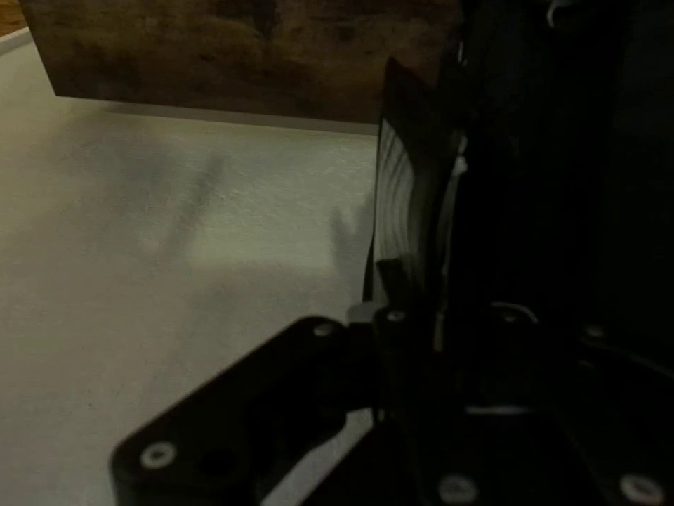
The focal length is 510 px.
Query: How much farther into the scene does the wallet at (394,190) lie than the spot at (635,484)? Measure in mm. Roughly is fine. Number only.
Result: 84
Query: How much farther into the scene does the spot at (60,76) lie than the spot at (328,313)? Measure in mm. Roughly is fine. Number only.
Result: 240
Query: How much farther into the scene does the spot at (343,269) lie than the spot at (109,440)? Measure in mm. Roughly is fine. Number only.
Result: 108
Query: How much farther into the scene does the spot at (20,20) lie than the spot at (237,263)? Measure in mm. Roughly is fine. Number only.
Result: 1089
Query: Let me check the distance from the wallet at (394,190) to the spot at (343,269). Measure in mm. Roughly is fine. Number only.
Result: 251
